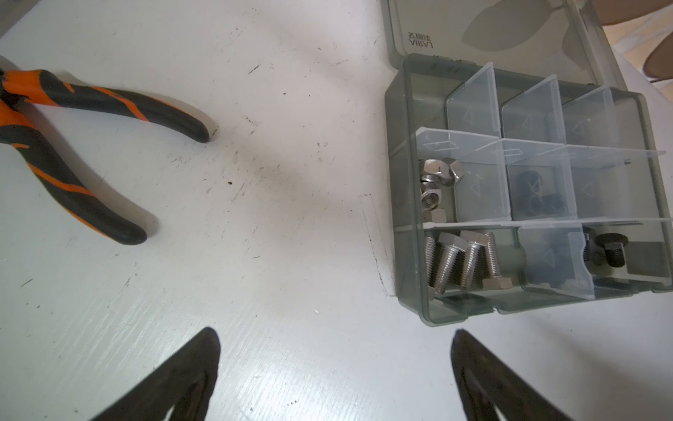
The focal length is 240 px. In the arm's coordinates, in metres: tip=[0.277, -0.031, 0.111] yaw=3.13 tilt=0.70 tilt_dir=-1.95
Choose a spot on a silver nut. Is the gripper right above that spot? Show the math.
Silver nut: pixel (431, 193)
Where the gripper would land: (300, 298)
Gap right in the image ≈ 0.113 m
Gap up in the image ≈ 0.082 m
Image right, in the arm's axes = (cos(yaw), sin(yaw)) = (cos(3.13), sin(3.13)) = (-1.000, 0.012)
Image up, in the arm's axes = (-sin(yaw), cos(yaw)) = (-0.012, -1.000)
Move = gap right × image right + gap up × image up = 0.113 × (-1.000, 0.012) + 0.082 × (-0.012, -1.000) = (-0.114, -0.081) m
Goal = tip + move = (0.277, -0.031) + (-0.114, -0.081) = (0.163, -0.112) m
Distance to move = √((-0.114)² + (-0.081)²) = 0.140 m
Lined up (within 0.02 m)? 0.140 ≥ 0.02, so no
